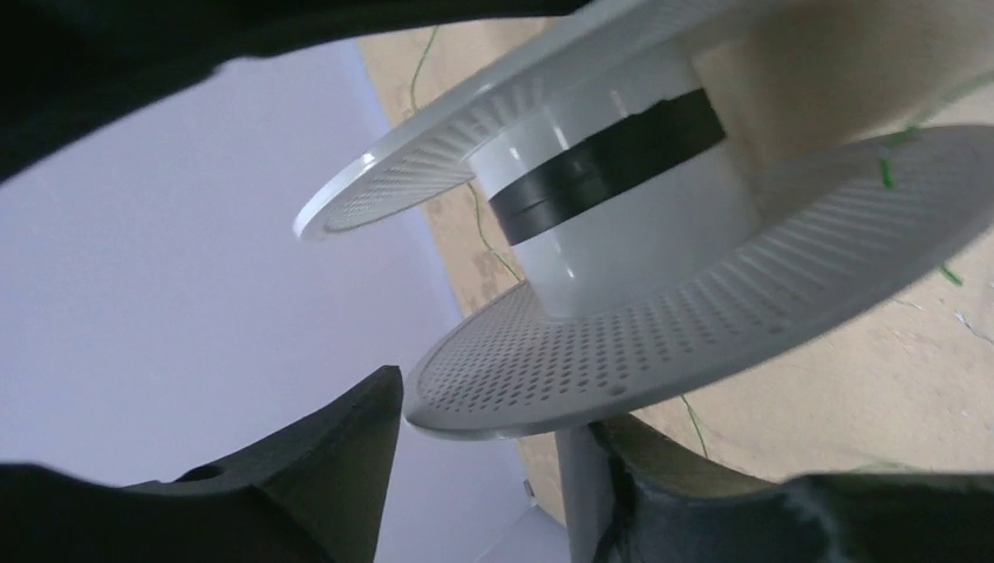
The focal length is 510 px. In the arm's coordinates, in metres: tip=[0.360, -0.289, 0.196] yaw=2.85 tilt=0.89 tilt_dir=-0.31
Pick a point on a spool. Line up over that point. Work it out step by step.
Spool: at (621, 211)
Going straight down, the gripper lands at: (791, 162)
Error right in the picture ≈ 0.013 m, after correcting for the viewing angle (in raw pixels, the point is left of the landing spot)
Error up in the picture ≈ 0.049 m, after correcting for the viewing angle (in raw pixels, the point is below the landing spot)
Picture right, in the arm's axes = (cos(yaw), sin(yaw)) = (cos(2.85), sin(2.85)) = (-0.958, 0.287)
Picture up, in the arm's axes = (-sin(yaw), cos(yaw)) = (-0.287, -0.958)
Move = error right × picture right + error up × picture up = 0.013 × (-0.958, 0.287) + 0.049 × (-0.287, -0.958) = (-0.027, -0.043) m
Target = tip + move = (0.360, -0.289) + (-0.027, -0.043) = (0.333, -0.332) m
Length of the move = √((-0.027)² + (-0.043)²) = 0.051 m
Lined up before the move (within 0.02 m)? 0.051 ≥ 0.02, so no
